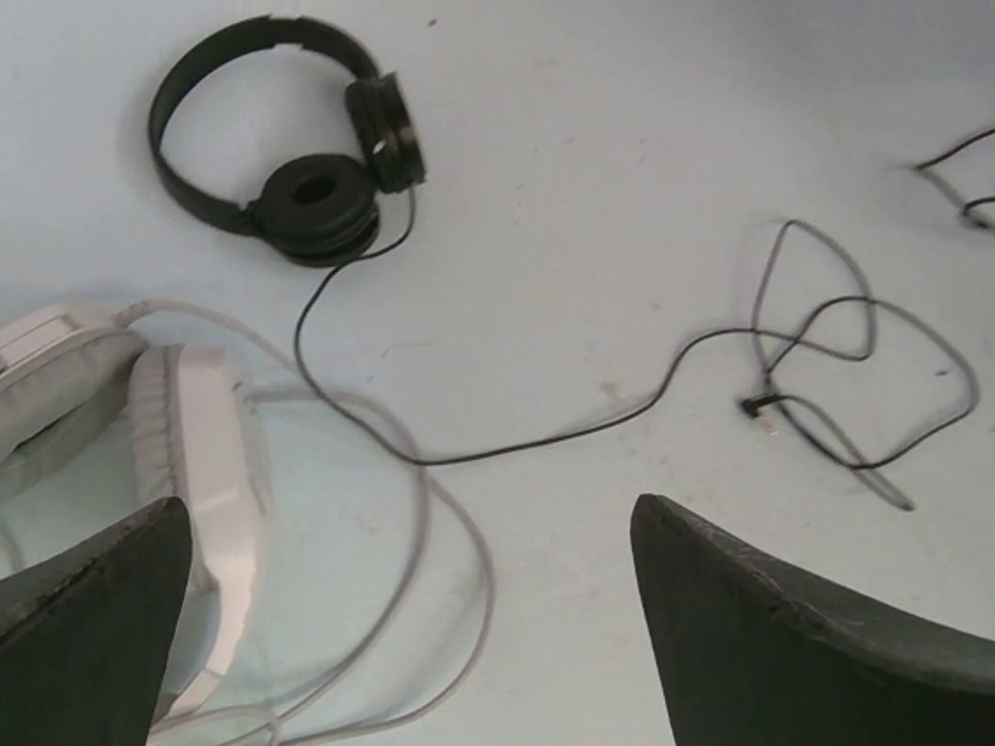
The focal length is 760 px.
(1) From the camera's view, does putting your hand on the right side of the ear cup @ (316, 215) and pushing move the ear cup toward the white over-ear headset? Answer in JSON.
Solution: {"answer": "yes"}
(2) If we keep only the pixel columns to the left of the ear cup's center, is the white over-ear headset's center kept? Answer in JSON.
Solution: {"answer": "yes"}
